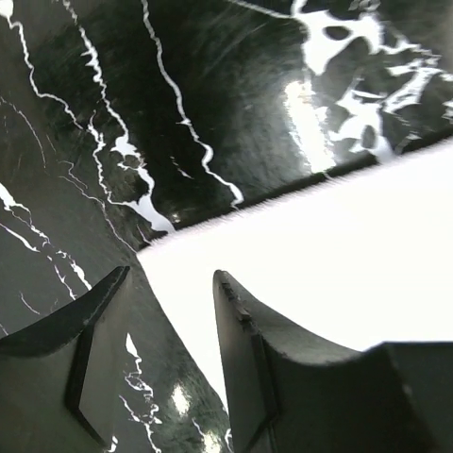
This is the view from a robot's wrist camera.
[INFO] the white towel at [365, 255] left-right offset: Right: 9.1cm
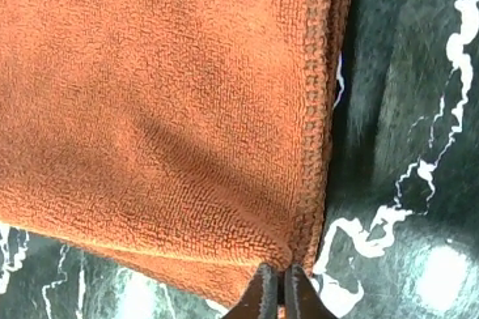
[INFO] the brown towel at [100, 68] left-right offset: Left: 6.9cm
